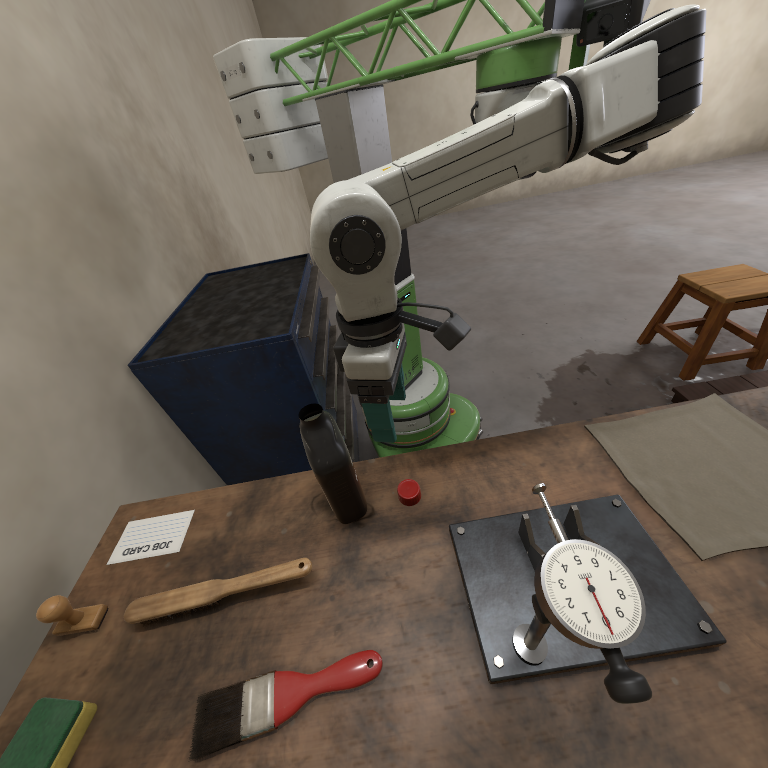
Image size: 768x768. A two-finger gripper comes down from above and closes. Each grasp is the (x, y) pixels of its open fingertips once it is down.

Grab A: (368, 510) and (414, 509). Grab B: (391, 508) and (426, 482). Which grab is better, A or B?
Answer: B

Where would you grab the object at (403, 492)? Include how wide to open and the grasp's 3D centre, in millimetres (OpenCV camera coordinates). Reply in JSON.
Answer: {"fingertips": [[393, 498], [426, 491]], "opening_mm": 59, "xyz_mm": [44, 189, 557]}

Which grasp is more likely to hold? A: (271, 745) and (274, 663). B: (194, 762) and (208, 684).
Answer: A

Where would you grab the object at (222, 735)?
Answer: [[291, 658], [293, 734]]

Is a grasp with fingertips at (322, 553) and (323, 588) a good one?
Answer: No

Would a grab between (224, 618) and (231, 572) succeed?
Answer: Yes

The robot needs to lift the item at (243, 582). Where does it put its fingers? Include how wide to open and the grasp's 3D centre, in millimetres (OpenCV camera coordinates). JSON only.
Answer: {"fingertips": [[224, 614], [230, 576]], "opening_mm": 50, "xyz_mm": [-229, 309, 477]}

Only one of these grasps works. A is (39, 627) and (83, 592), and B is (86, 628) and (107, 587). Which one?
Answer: A

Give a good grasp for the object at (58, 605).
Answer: [[49, 634], [73, 592]]

